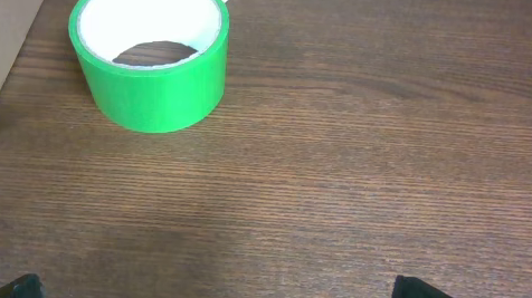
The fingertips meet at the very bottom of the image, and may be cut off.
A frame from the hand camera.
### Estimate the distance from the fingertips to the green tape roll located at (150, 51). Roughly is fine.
About 0.21 m from the green tape roll located at (150, 51).

